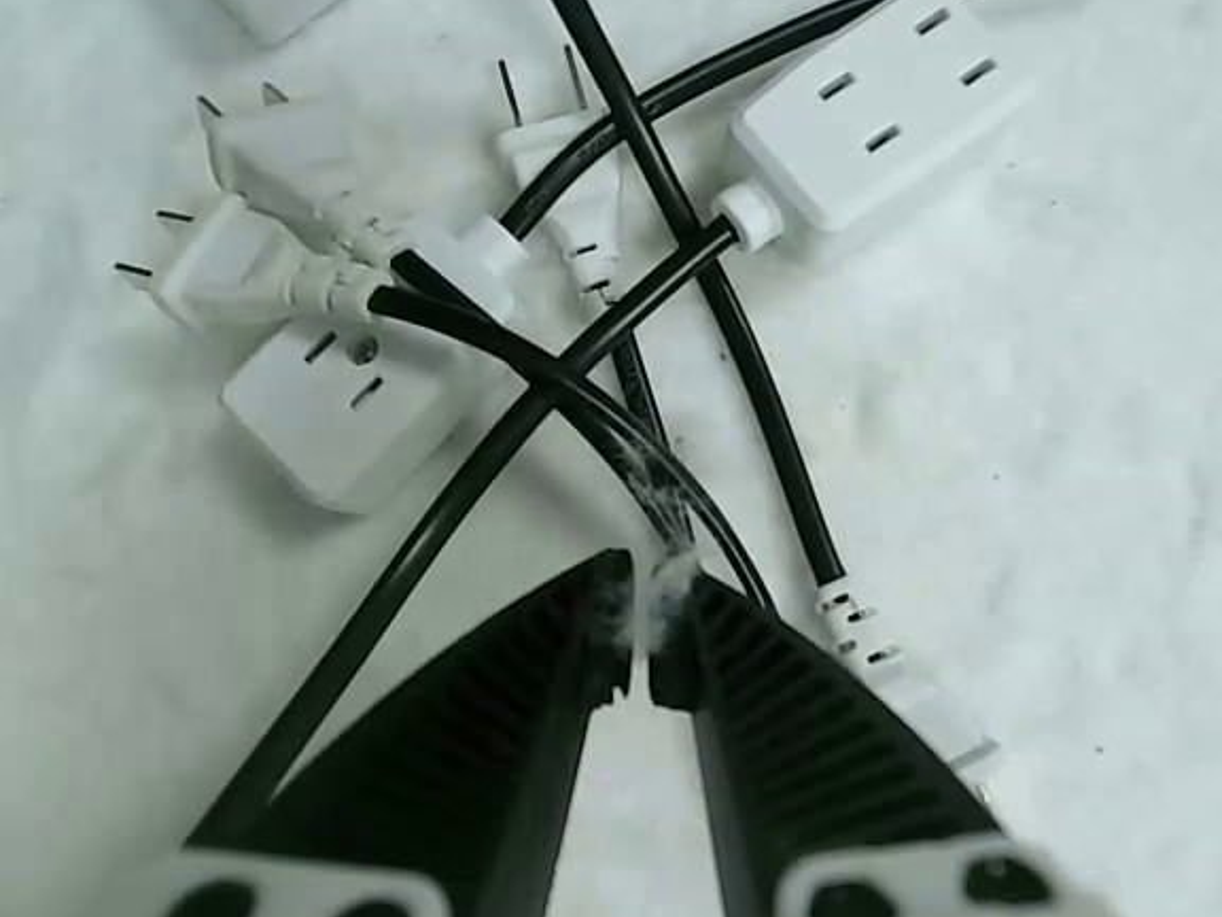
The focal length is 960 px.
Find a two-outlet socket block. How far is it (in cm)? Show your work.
Pixel: (881, 98)
Edges: (770, 185), (986, 30)
Size in the image = sqrt((986 - 770)^2 + (185 - 30)^2) = 266 px
Real size: about 4.7 cm
Depth = focal length * real size / size in the image = 960 * 4.7 / 266 = 17.0 cm
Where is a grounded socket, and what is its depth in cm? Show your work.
Pixel: (342, 404)
Edges: (286, 328), (421, 463)
Size in the image = sqrt((421 - 286)^2 + (463 - 328)^2) = 191 px
Real size: about 3.3 cm
Depth = focal length * real size / size in the image = 960 * 3.3 / 191 = 16.6 cm
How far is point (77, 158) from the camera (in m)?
0.204
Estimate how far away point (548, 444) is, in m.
0.181
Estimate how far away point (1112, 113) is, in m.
0.184
